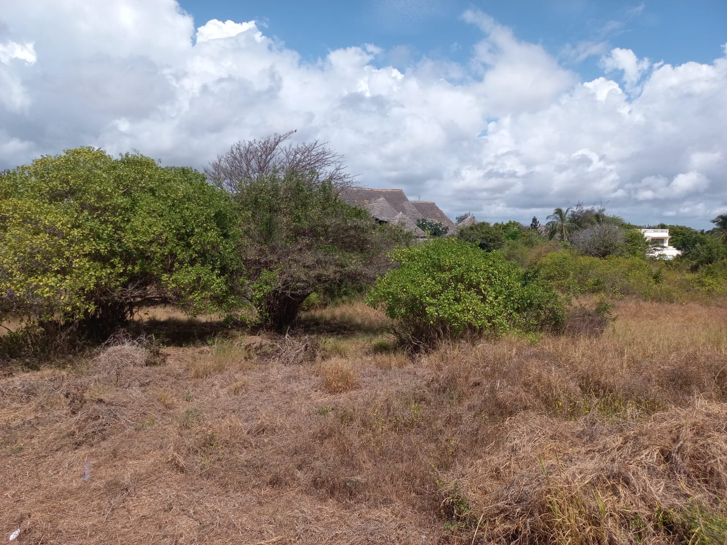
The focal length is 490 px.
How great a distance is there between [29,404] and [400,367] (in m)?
5.23

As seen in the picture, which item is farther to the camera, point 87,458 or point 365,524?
point 87,458

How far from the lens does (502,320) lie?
328 inches

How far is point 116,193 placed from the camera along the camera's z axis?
8.25 meters

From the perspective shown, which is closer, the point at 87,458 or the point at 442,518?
the point at 442,518

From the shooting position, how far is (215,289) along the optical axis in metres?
8.71

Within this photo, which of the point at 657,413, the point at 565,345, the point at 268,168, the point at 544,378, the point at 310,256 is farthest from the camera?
the point at 268,168

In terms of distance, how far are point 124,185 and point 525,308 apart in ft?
25.1

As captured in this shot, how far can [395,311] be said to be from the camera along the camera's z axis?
8.80 meters

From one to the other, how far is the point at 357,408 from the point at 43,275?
201 inches

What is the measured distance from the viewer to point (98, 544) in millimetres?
3619

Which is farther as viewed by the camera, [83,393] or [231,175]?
[231,175]

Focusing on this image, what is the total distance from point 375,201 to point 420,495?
2385cm

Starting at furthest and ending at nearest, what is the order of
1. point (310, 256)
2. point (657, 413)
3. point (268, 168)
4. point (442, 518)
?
point (268, 168)
point (310, 256)
point (657, 413)
point (442, 518)

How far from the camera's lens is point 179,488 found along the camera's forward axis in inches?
171

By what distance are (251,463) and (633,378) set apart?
4329 millimetres

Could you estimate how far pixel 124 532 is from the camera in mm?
3744

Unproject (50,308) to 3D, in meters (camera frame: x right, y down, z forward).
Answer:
(-4.93, 0.57, 7.77)

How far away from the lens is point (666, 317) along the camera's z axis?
1254 cm

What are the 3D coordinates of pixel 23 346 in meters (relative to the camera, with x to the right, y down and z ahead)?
(-5.79, 1.26, 8.40)

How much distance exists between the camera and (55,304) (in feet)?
24.9

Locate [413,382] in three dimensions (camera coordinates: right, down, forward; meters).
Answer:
(0.71, 1.54, 6.94)

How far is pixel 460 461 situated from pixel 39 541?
3.40 m
